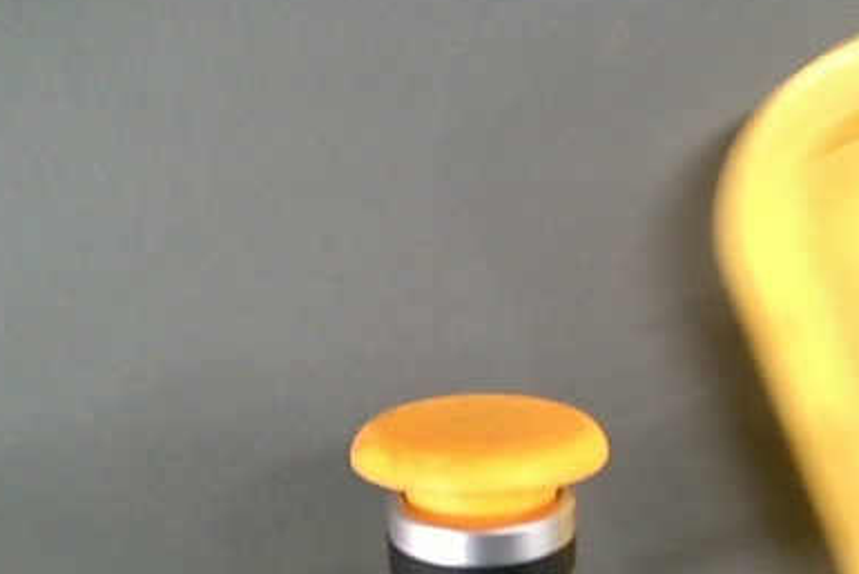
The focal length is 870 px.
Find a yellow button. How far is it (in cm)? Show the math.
Location: (485, 456)
Opposite edges: (351, 458), (605, 458)
Size in pixels = 605 - 351 = 254 px
Physical size ≈ 4.0 cm
Distance from the camera = focal length × physical size / size in pixels = 870 × 4.0 / 254 = 13.7 cm
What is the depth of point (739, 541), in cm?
25.9
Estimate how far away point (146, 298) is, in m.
0.238
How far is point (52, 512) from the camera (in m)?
0.256
